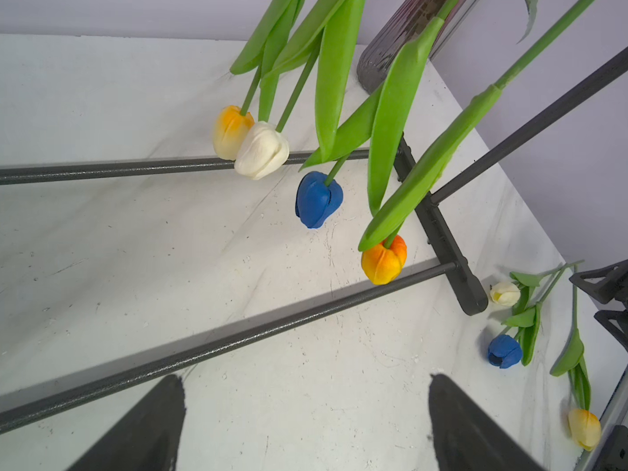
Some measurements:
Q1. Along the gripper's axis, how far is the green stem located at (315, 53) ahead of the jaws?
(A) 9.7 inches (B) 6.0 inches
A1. (B) 6.0 inches

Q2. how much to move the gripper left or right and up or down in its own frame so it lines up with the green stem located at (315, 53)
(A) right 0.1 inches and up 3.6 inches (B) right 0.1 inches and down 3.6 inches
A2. (A) right 0.1 inches and up 3.6 inches

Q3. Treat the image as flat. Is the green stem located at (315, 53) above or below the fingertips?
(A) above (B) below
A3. (A) above

